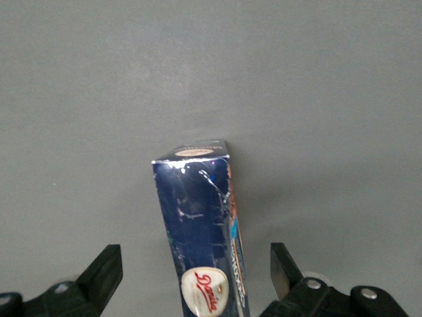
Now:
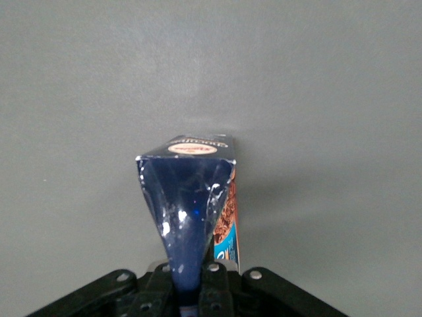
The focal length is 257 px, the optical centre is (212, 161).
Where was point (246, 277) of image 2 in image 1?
on the gripper
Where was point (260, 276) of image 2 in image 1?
on the gripper
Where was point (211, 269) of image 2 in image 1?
on the gripper
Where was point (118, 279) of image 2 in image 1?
on the gripper
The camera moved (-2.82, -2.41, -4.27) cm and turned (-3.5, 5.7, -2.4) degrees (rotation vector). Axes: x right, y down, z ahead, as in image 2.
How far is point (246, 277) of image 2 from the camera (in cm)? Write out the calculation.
Match in image 1: it moves with the camera, so can't triangulate
Estimated depth ≈ 10.8 cm
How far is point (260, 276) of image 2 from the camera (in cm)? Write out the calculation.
Match in image 1: it moves with the camera, so can't triangulate
Estimated depth ≈ 10.7 cm
